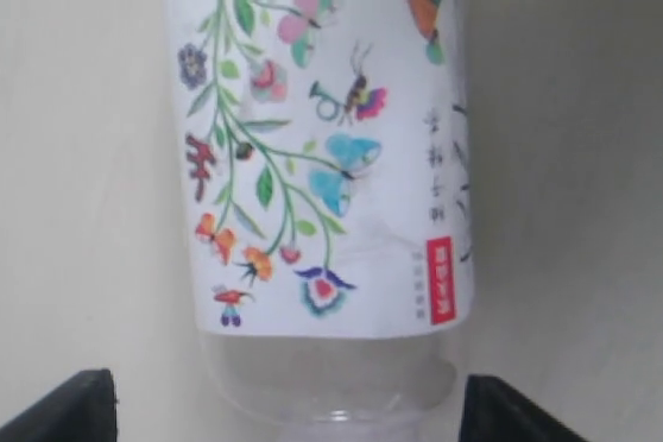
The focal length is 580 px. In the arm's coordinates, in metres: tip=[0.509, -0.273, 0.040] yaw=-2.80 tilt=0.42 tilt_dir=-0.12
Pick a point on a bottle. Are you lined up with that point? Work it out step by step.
Bottle: pixel (321, 107)
Going straight down, the gripper lands at: (305, 406)
Error right in the picture ≈ 0.005 m
Error up in the picture ≈ 0.061 m
Picture right, in the arm's axes = (cos(yaw), sin(yaw)) = (cos(-2.80), sin(-2.80)) = (-0.942, -0.335)
Picture up, in the arm's axes = (-sin(yaw), cos(yaw)) = (0.335, -0.942)
Move = error right × picture right + error up × picture up = 0.005 × (-0.942, -0.335) + 0.061 × (0.335, -0.942) = (0.016, -0.059) m
Goal = tip + move = (0.509, -0.273) + (0.016, -0.059) = (0.525, -0.332) m
Distance to move = √(0.016² + (-0.059)²) = 0.061 m
Lined up (within 0.02 m)? 0.061 ≥ 0.02, so no
